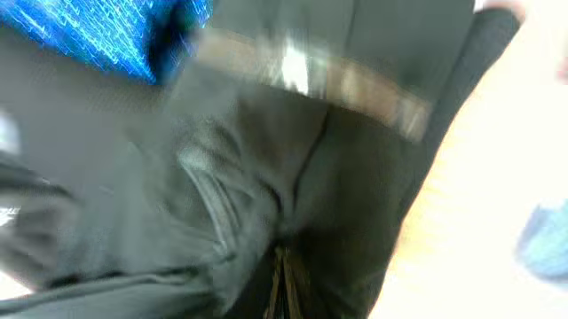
Is pixel (286, 279) more than 10 centimeters from where the picture was taken? Format: JSON
=> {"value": false}
If I'm looking through this camera, how far away is pixel (553, 157)? Use cm. Format: JSON
=> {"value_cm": 17.4}
Estimate the camera's range to pixel (436, 301). Use cm. Format: JSON
=> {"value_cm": 19.3}
How far does pixel (485, 246) lie from the point of view of this shot? Use cm. Format: JSON
=> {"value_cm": 18.5}
